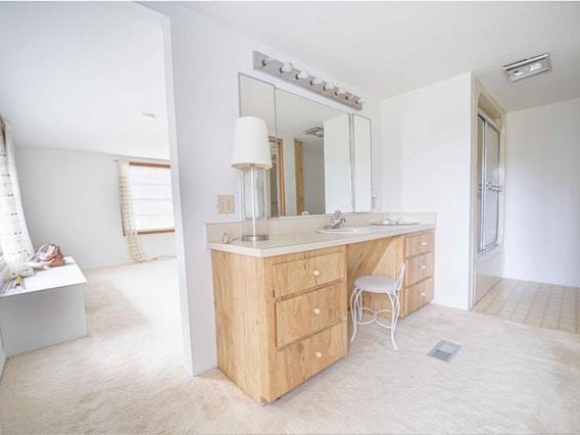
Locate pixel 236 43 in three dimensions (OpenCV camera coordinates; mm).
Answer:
(-346, -1134, 1697)

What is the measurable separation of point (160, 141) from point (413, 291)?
167 inches

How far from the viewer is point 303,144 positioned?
216 centimetres

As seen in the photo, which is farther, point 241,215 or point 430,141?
point 430,141

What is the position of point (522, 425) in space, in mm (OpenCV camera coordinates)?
(1053, 941, 1148)

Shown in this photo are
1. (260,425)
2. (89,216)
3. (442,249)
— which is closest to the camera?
(260,425)

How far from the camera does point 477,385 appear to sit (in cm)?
141

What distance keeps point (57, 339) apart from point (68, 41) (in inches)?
85.3

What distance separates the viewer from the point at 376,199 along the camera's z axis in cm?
283

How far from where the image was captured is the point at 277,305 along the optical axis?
1262mm

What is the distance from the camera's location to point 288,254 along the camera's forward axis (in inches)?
50.6

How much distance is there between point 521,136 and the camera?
3237 millimetres

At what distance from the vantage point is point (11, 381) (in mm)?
1624

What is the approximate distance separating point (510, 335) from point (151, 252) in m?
5.93

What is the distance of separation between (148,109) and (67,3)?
158 cm

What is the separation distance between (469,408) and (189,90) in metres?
2.24

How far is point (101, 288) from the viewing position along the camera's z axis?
3.56 meters

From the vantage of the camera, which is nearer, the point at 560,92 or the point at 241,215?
the point at 241,215

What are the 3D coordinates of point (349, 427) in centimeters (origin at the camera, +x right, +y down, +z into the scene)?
(27, 95, 117)

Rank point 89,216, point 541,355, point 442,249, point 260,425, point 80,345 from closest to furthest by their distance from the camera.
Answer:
point 260,425, point 541,355, point 80,345, point 442,249, point 89,216

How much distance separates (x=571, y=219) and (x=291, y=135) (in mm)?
3473

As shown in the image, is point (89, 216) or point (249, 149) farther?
point (89, 216)

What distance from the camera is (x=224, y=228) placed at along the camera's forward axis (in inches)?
64.5
